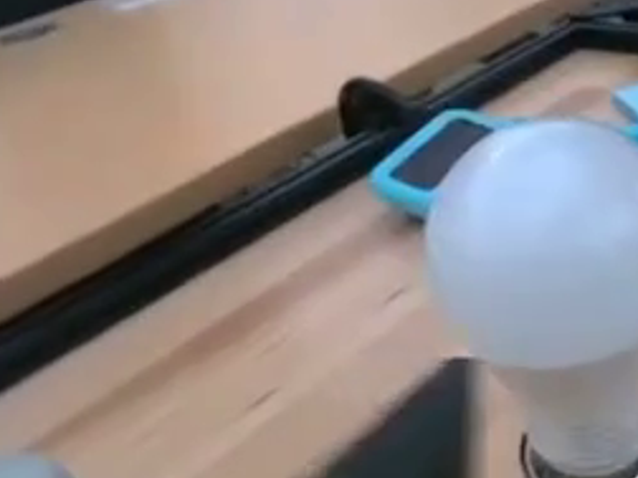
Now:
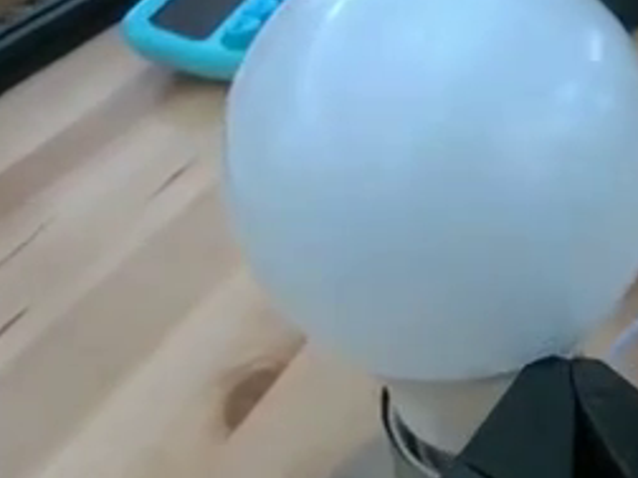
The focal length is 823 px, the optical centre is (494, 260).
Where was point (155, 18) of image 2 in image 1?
[394, 173]
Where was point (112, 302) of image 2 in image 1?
[342, 386]
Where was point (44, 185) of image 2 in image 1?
[301, 297]
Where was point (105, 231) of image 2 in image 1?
[341, 333]
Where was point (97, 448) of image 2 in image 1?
out of view
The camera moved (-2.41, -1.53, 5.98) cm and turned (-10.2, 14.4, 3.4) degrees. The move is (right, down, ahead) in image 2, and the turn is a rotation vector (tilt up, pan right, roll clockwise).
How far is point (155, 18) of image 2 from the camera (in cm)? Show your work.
Same point in image 1: (394, 173)
Lens distortion: small
Without the rotation = (394, 173) rotated by (10.2, -14.4, -3.4) degrees = (154, 22)
Shift in y = 22 - 18 = 4 px, too small to triangulate
Depth by eye: about 38.1 cm
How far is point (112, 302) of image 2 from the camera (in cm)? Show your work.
Same point in image 1: (342, 386)
Lens distortion: small
Without the rotation = (342, 386) rotated by (10.2, -14.4, -3.4) degrees = (120, 258)
Shift in y = 258 - 302 = -44 px
Pixels from centre = 258 - 260 = -2 px
Depth = (focal length * move down - pixels from centre * move ahead) / shift = (823 * (-1.53) - (-2) * 5.98) / (-44) = (-1259.19 - (-11.96)) / (-44) = -1247.23 / (-44) = 28.3 cm
